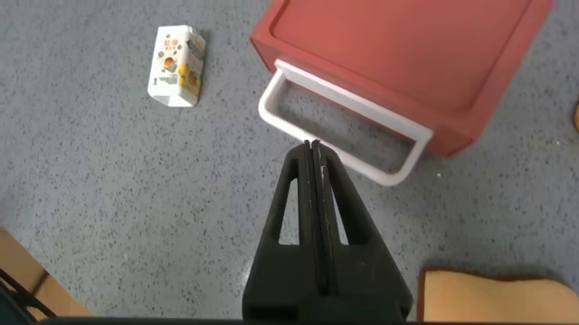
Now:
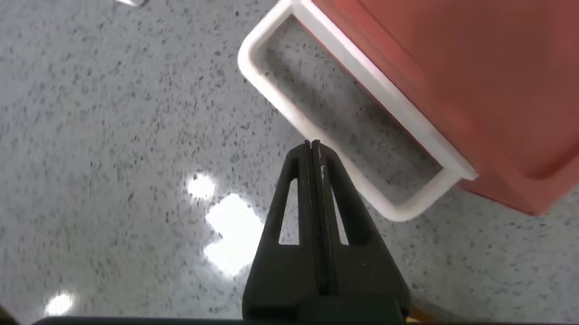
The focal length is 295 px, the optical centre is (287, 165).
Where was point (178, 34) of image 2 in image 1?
[220, 115]
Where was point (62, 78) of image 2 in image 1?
[152, 163]
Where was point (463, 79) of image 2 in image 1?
[391, 75]
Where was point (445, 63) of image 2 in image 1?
[376, 70]
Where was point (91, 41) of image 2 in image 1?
[168, 135]
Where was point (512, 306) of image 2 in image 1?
[536, 246]
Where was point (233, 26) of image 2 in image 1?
[254, 99]
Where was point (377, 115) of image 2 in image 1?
[364, 125]
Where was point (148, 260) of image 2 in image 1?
[224, 280]
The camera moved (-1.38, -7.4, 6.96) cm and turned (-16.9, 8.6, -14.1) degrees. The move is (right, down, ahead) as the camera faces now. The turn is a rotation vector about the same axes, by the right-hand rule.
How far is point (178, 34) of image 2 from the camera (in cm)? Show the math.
Match in image 1: (220, 115)
Lens distortion: small
Corrected for the turn = (220, 115) rotated by (16.9, -8.6, 14.1) degrees = (190, -11)
Parallax in y = -11 − 34 = -45 px
Pixels from centre = -11 − 165 = -176 px
Depth = (focal length × move down − pixels from centre × move ahead) / parallax = (295 × (-7.4) − (-176) × 6.96) / (-45) = (-2183 − (-1224.96)) / (-45) = -958.04 / (-45) = 21.3 cm
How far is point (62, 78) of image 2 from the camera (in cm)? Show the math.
Match in image 1: (152, 163)
Lens distortion: small
Corrected for the turn = (152, 163) rotated by (16.9, -8.6, 14.1) degrees = (100, 24)
Parallax in y = 24 − 78 = -54 px
Pixels from centre = 24 − 165 = -141 px
Depth = (focal length × move down − pixels from centre × move ahead) / parallax = (295 × (-7.4) − (-141) × 6.96) / (-54) = (-2183 − (-981.36)) / (-54) = -1201.64 / (-54) = 22.3 cm
